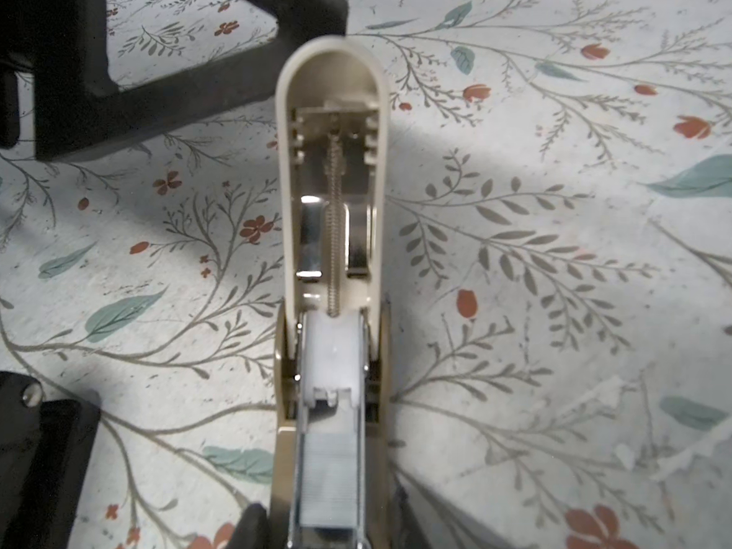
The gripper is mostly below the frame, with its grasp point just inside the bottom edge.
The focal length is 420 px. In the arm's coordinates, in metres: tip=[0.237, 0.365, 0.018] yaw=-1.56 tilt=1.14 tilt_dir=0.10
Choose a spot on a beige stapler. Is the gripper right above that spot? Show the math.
Beige stapler: at (329, 507)
Going straight down, the gripper lands at: (324, 528)
Offset right in the image ≈ 0.004 m
Offset up in the image ≈ 0.001 m
Image right, in the arm's axes = (cos(yaw), sin(yaw)) = (cos(-1.56), sin(-1.56)) = (0.011, -1.000)
Image up, in the arm's axes = (-sin(yaw), cos(yaw)) = (1.000, 0.011)
Move = offset right × image right + offset up × image up = 0.004 × (0.011, -1.000) + 0.001 × (1.000, 0.011) = (0.001, -0.004) m
Target = tip + move = (0.237, 0.365) + (0.001, -0.004) = (0.238, 0.361) m
Distance to move = √(0.001² + (-0.004)²) = 0.004 m
Lined up (within 0.02 m)? 0.004 < 0.02, so yes
